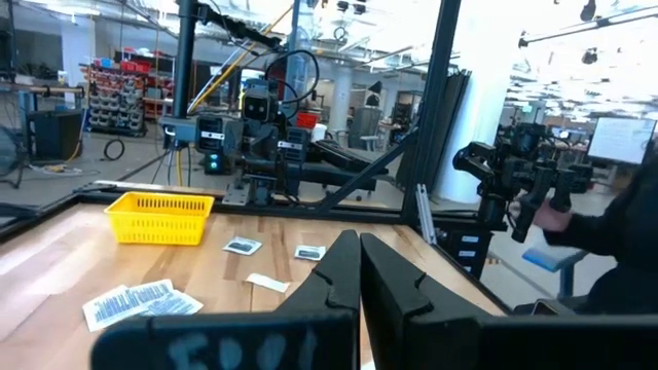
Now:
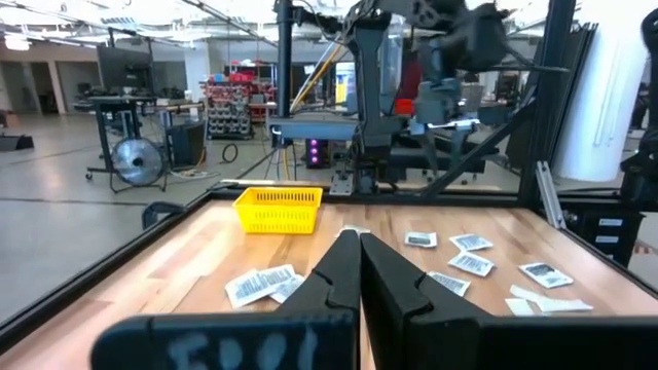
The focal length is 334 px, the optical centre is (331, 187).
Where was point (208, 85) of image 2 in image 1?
[91, 69]
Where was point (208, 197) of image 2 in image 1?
[73, 200]
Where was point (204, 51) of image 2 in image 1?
[89, 30]
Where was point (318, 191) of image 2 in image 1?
[209, 200]
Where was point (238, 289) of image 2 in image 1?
[99, 309]
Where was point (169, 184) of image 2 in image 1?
[25, 180]
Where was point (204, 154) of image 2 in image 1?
[79, 148]
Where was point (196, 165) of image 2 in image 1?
[68, 161]
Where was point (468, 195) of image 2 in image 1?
[357, 211]
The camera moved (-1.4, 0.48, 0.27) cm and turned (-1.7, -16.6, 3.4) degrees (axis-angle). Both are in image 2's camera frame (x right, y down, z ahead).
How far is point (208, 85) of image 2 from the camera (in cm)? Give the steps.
Match in image 1: (91, 69)
Lens distortion: small
Corrected for the turn = (91, 69) rotated by (1.7, 16.6, -3.4) degrees = (208, 86)
Parallax in y = 86 - 85 = 1 px, too small to triangulate
Depth ≈ 388.5 cm
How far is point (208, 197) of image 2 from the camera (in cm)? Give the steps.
Match in image 1: (73, 200)
Lens distortion: small
Corrected for the turn = (73, 200) rotated by (1.7, 16.6, -3.4) degrees = (203, 199)
Parallax in x = 203 - 208 = -5 px, too small to triangulate
Depth ≈ 70.9 cm
